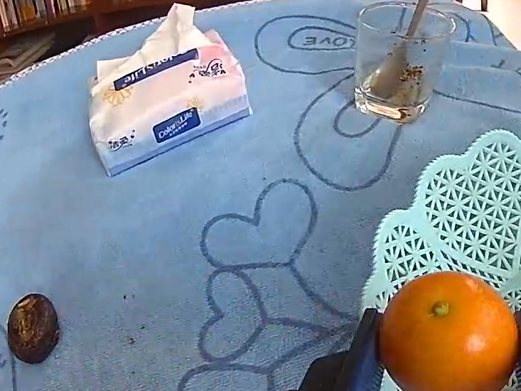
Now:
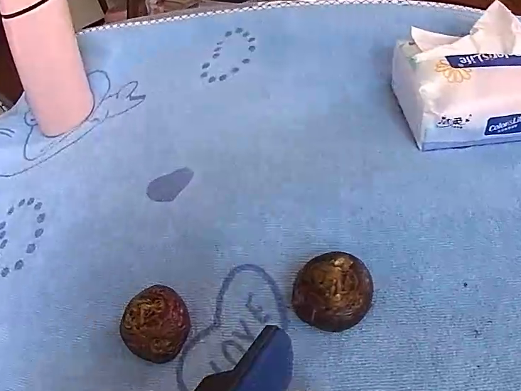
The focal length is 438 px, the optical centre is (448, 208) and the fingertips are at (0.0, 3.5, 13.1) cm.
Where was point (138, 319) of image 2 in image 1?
out of view
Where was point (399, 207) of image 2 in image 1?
[81, 238]
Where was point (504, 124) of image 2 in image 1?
[171, 126]
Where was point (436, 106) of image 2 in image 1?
[103, 134]
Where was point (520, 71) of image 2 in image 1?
[182, 68]
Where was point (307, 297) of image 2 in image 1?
[11, 338]
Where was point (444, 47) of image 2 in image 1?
[114, 72]
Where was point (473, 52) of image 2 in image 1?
[139, 67]
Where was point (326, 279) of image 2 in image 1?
[16, 320]
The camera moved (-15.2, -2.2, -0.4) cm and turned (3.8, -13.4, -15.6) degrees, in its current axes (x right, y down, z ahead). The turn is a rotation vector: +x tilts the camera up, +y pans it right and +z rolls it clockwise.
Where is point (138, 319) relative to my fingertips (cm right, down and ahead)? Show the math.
Same point in image 1: out of view, so can't triangulate
Estimated depth ≈ 16.7 cm
Right of the camera ≈ -14.9 cm
Down from the camera ≈ 5.4 cm
From the fingertips = (right, down, depth) − fingertips = (-14.9, 5.4, 16.7) − (0.0, 3.5, 13.1) = (-14.9, 1.9, 3.6) cm
Would closing now pinch that exact spot? no
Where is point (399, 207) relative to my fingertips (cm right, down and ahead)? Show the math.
Same point in image 1: (81, 238)
Lens distortion: too large to triangulate
Estimated depth ≈ 26.8 cm
Right of the camera = (x − centre x) × depth / focal length = (399 − 448) × 26.8 / 438 = -3.0 cm
Down from the camera = (y − centre y) × depth / focal length = (207 − 208) × 26.8 / 438 = -0.1 cm
From the fingertips = (right, down, depth) − fingertips = (-3.0, -0.1, 26.8) − (0.0, 3.5, 13.1) = (-3.0, -3.6, 13.7) cm
Would closing now pinch that exact spot? no
